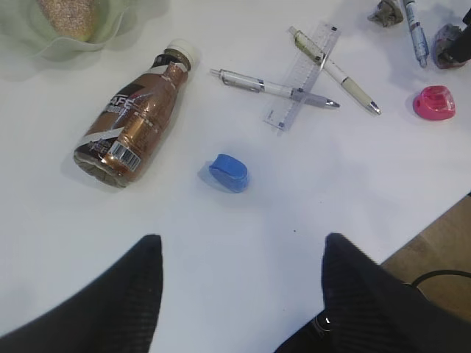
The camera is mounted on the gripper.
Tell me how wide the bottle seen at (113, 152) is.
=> About 5.4 cm across.
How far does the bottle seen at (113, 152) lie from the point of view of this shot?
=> Roughly 30.8 cm.
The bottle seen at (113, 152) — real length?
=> I'd say 16.6 cm.
